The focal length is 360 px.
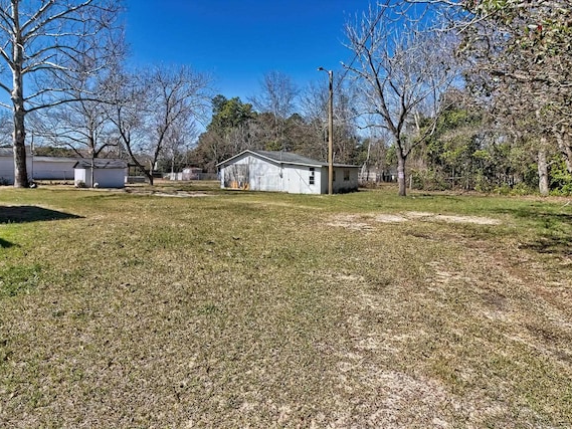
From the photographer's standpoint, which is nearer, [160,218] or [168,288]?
[168,288]

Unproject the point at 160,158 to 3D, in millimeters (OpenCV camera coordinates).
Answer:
(-16488, -7403, 47540)

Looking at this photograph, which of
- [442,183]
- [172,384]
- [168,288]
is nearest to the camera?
[172,384]

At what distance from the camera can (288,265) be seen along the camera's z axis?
5431mm

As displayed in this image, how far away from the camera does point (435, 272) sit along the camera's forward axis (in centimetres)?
519

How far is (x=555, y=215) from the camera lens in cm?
1145

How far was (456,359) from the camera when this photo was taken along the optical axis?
9.22 ft

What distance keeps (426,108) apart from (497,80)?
21.6 metres

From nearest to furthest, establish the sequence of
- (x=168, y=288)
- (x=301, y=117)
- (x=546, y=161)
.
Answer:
(x=168, y=288)
(x=546, y=161)
(x=301, y=117)

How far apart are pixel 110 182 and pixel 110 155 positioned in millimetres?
19896

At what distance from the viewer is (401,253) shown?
6.28 metres

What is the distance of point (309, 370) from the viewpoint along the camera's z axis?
265cm

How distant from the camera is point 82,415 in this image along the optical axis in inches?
84.1

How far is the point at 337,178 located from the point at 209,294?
20.9 metres

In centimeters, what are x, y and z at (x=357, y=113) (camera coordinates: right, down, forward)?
(421, -598, 2101)

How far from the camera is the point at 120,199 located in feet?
51.5

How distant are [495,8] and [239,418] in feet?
12.7

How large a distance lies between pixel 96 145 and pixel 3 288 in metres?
30.0

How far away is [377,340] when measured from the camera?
315 cm

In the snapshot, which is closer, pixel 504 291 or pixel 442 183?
pixel 504 291

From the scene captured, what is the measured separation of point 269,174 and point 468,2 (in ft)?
70.5

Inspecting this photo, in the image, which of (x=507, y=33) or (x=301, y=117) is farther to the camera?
(x=301, y=117)

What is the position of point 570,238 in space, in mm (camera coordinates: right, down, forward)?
(6252, 530, 7725)
